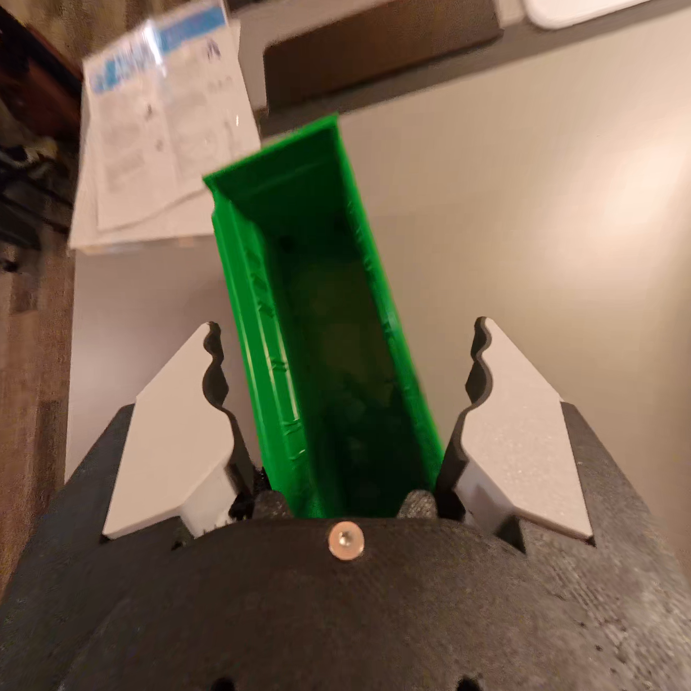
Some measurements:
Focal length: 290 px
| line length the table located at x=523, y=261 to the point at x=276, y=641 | 29 centimetres |
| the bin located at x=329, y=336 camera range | 28 centimetres |
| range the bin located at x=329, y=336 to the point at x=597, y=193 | 26 centimetres |
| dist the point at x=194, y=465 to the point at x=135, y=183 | 43 centimetres |
